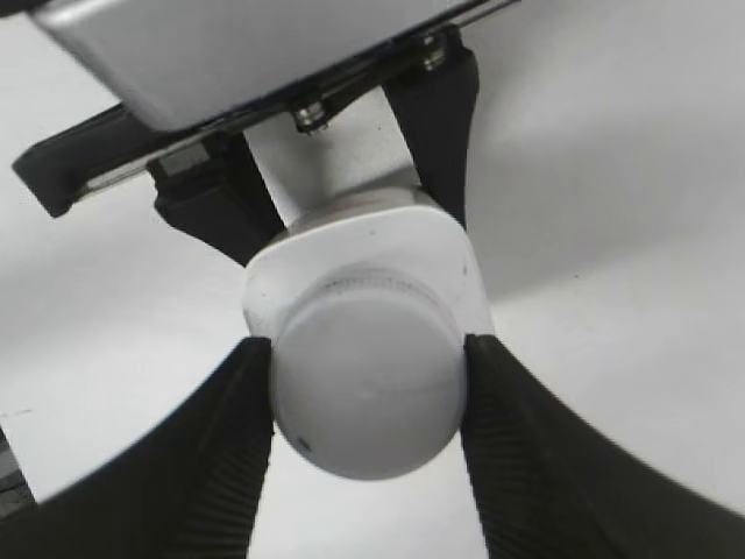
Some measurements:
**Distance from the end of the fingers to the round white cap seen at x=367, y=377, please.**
roughly 1.7cm

